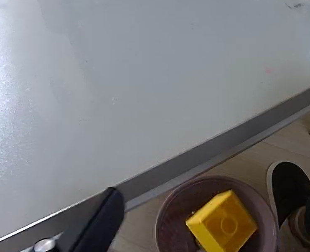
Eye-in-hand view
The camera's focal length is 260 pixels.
Prompt: How far is the white table at 99,70 located from the pink wastebasket at 267,250? Answer in a sentence.
Response: That's roughly 387 millimetres.

Prompt: Could you check if the pink wastebasket at 267,250 is closer to the camera than 610 millimetres?
Response: Yes

Prompt: please estimate depth for the white table at 99,70
Tell me briefly.
Response: Roughly 275 millimetres.

Prompt: Depth reading at the spot at 71,179? Tell me briefly.
Response: Maybe 214 millimetres.

Prompt: Between the spot at 203,159 and the spot at 188,50, which is nearer the lens? Answer in a sentence.
Response: The spot at 203,159 sits closer.

